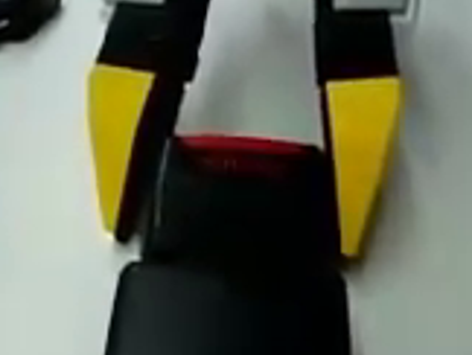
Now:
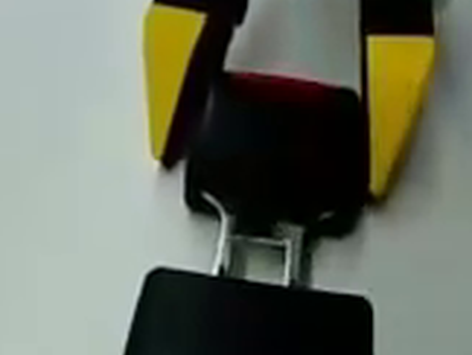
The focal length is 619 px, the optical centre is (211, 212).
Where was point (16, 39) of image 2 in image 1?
out of view
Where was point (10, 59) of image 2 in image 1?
out of view
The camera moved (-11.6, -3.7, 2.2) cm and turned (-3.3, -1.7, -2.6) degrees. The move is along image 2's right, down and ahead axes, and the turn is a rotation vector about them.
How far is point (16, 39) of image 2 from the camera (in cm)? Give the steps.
In image 1: out of view, so can't triangulate
Depth ≈ 25.3 cm
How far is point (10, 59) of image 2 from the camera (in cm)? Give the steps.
In image 1: out of view, so can't triangulate
Depth ≈ 24.1 cm
